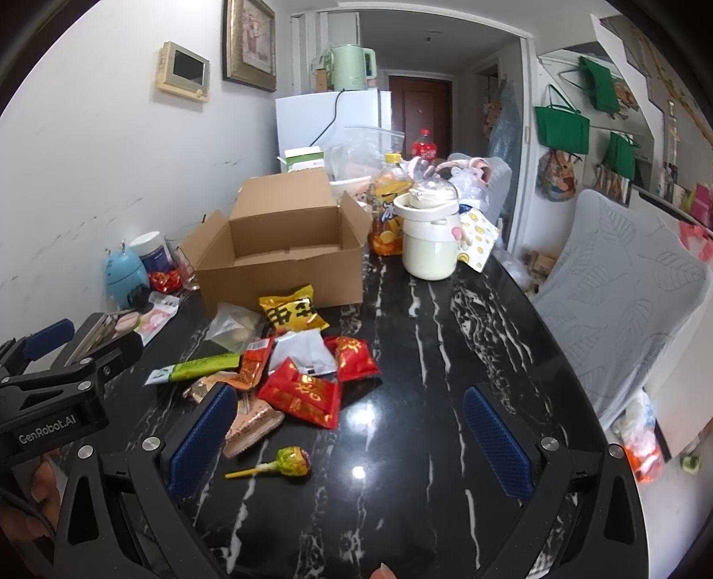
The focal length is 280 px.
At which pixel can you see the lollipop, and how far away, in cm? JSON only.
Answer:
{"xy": [290, 462], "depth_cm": 18.5}

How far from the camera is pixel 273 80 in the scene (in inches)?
37.22

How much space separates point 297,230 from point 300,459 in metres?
0.467

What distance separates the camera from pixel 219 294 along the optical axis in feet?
1.153

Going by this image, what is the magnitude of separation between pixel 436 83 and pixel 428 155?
128.07 inches

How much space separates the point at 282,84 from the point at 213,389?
1.711 meters

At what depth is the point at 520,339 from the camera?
321 mm

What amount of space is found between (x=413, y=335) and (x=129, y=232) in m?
0.593

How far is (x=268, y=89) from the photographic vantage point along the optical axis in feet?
3.134

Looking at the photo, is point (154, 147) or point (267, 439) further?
point (154, 147)

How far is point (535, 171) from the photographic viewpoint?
151.3cm

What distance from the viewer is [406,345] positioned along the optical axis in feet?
1.074

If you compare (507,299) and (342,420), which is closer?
(342,420)

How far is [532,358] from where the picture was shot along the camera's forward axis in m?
0.292

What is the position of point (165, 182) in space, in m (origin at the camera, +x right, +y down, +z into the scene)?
(-0.464, -0.305, 0.524)

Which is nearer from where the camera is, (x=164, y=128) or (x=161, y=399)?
(x=161, y=399)

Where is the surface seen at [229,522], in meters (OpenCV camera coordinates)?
(-0.098, 0.177, 0.153)

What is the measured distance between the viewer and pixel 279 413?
237 millimetres
